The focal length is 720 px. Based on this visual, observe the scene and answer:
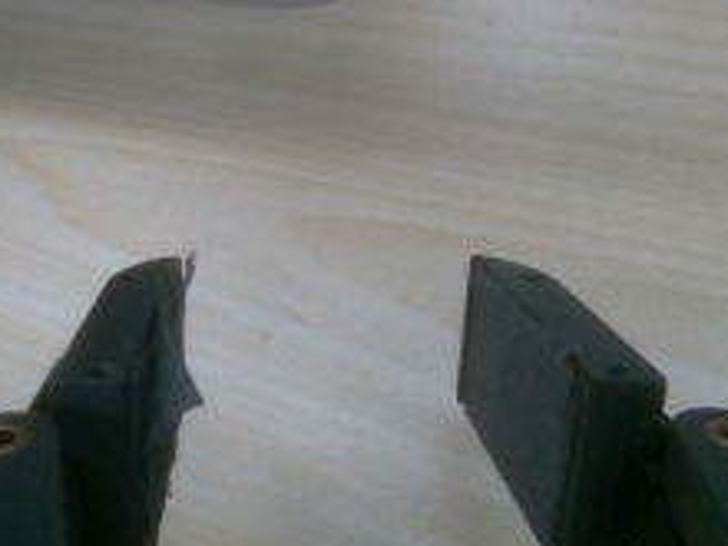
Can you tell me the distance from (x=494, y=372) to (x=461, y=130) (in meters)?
0.083

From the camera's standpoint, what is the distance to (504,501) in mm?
134

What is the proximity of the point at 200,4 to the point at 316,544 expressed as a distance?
0.452 feet

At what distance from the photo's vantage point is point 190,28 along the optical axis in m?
0.184

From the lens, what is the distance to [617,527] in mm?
80

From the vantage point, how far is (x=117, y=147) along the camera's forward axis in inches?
6.71

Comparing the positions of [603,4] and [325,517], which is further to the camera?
[603,4]

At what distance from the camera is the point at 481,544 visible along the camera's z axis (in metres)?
0.131

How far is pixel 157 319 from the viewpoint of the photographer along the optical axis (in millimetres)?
86

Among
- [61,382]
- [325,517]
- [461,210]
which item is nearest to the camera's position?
[61,382]

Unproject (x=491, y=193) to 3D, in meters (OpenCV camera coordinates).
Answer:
(0.027, -0.017, 0.159)

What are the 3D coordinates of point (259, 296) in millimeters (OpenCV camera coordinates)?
(-23, 5, 152)

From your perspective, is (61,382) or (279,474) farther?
(279,474)

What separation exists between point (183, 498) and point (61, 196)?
0.079 metres

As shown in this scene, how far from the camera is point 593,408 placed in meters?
0.076

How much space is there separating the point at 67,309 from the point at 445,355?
3.24 inches

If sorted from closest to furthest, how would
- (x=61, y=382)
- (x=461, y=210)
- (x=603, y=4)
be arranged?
1. (x=61, y=382)
2. (x=461, y=210)
3. (x=603, y=4)

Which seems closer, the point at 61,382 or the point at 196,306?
the point at 61,382

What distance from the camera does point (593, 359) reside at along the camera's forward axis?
7.8cm

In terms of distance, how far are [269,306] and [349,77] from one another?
61 mm

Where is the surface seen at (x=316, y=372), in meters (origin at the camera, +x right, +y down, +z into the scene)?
(-0.010, 0.020, 0.145)

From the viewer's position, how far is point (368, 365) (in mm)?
145

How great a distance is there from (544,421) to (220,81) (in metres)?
0.127
